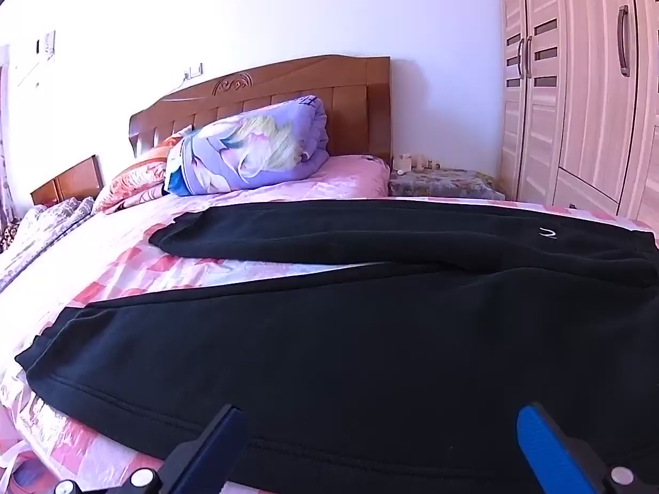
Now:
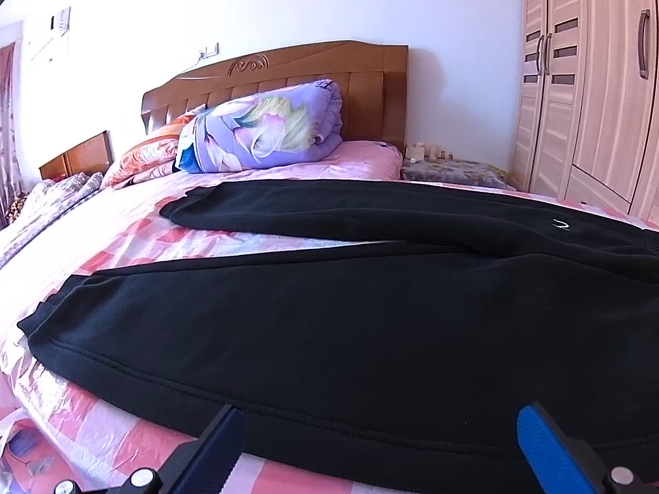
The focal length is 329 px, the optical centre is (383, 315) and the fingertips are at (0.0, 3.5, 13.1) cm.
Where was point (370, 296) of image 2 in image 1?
[358, 322]
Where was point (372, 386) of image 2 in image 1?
[359, 414]
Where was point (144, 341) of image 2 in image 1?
[138, 376]
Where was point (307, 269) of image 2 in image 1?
[297, 296]
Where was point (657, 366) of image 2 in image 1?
[649, 375]
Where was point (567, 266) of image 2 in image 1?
[553, 278]
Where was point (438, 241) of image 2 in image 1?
[422, 260]
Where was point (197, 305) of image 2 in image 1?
[187, 337]
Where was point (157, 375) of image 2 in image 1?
[152, 409]
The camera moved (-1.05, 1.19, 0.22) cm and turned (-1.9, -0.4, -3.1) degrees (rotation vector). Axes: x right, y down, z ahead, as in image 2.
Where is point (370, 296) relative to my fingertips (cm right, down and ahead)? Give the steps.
Same point in image 1: (358, 322)
Lens distortion: small
Without the rotation = (358, 322) rotated by (1.9, 0.4, 3.1) degrees = (360, 310)
Disparity in y = 310 - 296 = 14 px
Pixels from centre = 310 - 315 = -5 px
Depth = (focal length × move down - pixels from centre × move ahead) / disparity = (329 × 1.19 - (-5) × 0.22) / 14 = (391.51 - (-1.1)) / 14 = 392.61 / 14 = 28.0 cm
Right of the camera = (x - centre x) × depth / focal length = (370 - 383) × 28.0 / 329 = -1.1 cm
Down from the camera = (y - centre y) × depth / focal length = (296 - 315) × 28.0 / 329 = -1.6 cm
Offset = (right, down, depth) - fingertips = (-1.1, -1.6, 28.0) - (0.0, 3.5, 13.1) = (-1.1, -5.1, 14.9) cm
Is that point where the fingertips would close? no
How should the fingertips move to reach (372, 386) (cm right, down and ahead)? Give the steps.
Same point in image 1: (359, 414)
Lens distortion: small
Without the rotation = (359, 414) rotated by (1.9, 0.4, 3.1) degrees = (357, 401)
Disparity in x = 357 - 372 = -15 px
Pixels from centre = 357 - 383 = -26 px
Depth = (focal length × move right - pixels from centre × move ahead) / disparity = (329 × (-1.05) - (-26) × 0.22) / (-15) = (-345.45 - (-5.72)) / (-15) = -339.73 / (-15) = 22.6 cm
Right of the camera = (x - centre x) × depth / focal length = (372 - 383) × 22.6 / 329 = -0.8 cm
Down from the camera = (y - centre y) × depth / focal length = (386 - 315) × 22.6 / 329 = 4.9 cm
Offset = (right, down, depth) - fingertips = (-0.8, 4.9, 22.6) - (0.0, 3.5, 13.1) = (-0.8, 1.4, 9.5) cm
Is that point where the fingertips would close? no
